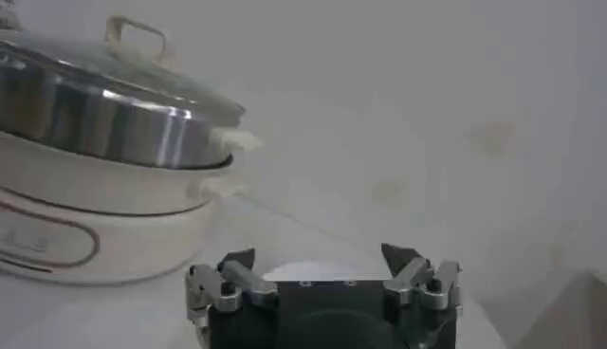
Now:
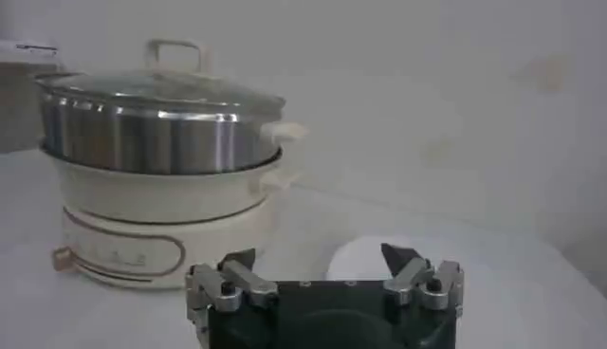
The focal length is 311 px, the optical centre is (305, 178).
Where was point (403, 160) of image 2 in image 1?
[353, 196]
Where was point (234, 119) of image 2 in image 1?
[187, 116]
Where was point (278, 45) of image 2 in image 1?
[254, 59]
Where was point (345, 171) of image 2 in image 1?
[296, 195]
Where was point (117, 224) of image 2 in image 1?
[25, 201]
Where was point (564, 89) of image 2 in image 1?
[502, 159]
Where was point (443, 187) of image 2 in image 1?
[385, 228]
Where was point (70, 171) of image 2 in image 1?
out of view
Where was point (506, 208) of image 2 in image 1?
[439, 259]
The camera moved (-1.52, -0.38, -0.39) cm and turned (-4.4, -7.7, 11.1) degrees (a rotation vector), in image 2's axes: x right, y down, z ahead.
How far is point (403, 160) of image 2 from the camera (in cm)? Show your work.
Same point in image 1: (353, 196)
Lens distortion: small
Corrected for the turn = (353, 196) rotated by (4.4, 7.7, -11.1) degrees = (397, 158)
Shift in x = 397 - 403 = -6 px, too small to triangulate
Estimated depth ≈ 66.0 cm
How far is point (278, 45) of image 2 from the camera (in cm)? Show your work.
Same point in image 1: (254, 59)
Lens distortion: small
Corrected for the turn = (254, 59) rotated by (4.4, 7.7, -11.1) degrees = (271, 42)
Shift in x = 271 - 278 = -7 px, too small to triangulate
Estimated depth ≈ 66.9 cm
